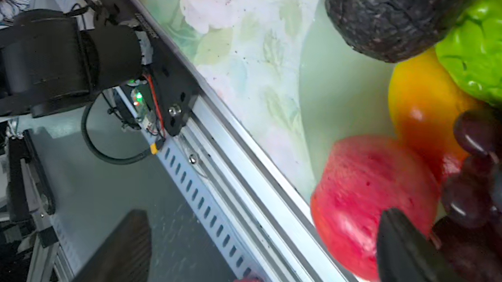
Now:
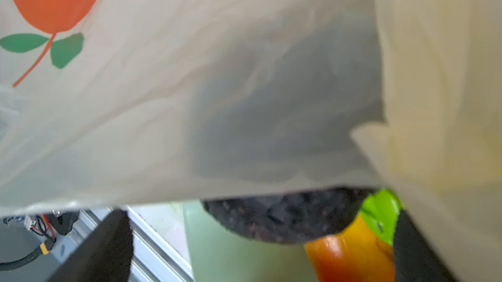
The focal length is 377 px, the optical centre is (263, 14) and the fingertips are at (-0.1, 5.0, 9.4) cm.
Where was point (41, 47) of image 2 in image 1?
out of view
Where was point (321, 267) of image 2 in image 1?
[404, 123]
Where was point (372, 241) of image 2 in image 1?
[447, 91]
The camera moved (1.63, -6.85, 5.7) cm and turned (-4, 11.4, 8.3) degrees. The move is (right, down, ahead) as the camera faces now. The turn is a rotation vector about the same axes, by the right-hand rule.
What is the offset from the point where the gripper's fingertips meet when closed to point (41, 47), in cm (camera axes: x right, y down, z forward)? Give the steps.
In image 1: out of view, so can't triangulate
Depth by eye ≈ 16.3 cm
Right of the camera = (x − centre x) × depth ÷ focal length = (41 − 263) × 16.3 ÷ 377 = -9.6 cm
Down from the camera = (y − centre y) × depth ÷ focal length = (47 − 14) × 16.3 ÷ 377 = 1.4 cm
Offset = (right, down, depth) − fingertips = (-9.6, 1.4, 16.3) − (-0.1, 5.0, 9.4) = (-9.5, -3.6, 6.9) cm
Between the fingers? no
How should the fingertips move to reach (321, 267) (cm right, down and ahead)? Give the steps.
In image 1: (404, 123)
Lens distortion: small
Corrected for the turn = (404, 123) rotated by (4, -11.4, -8.3) degrees = (333, 75)
Shift in y = 75 − 267 = -192 px
Pixels from centre = 75 − 14 = 61 px
Depth = (focal length × move down − pixels from centre × move ahead) ÷ shift = (377 × (-6.85) − 61 × 5.7) ÷ (-192) = (-2582.45 − 347.7) ÷ (-192) = -2930.15 ÷ (-192) = 15.3 cm
Right of the camera ≈ 2.4 cm
Down from the camera ≈ 9.6 cm
Offset = (right, down, depth) − fingertips = (2.4, 9.6, 15.3) − (-0.1, 5.0, 9.4) = (2.5, 4.6, 5.9) cm
Between the fingers? no
